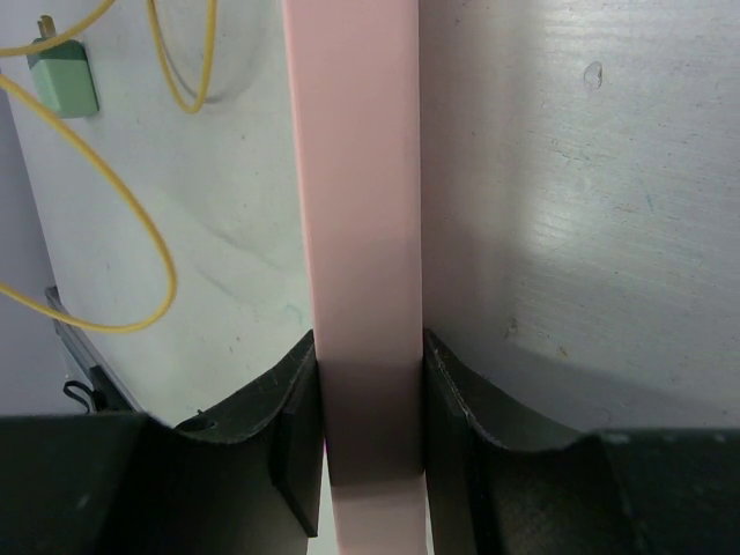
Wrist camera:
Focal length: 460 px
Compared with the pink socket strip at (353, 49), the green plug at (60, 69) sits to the left in the photo.
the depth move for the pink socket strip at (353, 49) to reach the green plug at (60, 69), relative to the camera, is farther
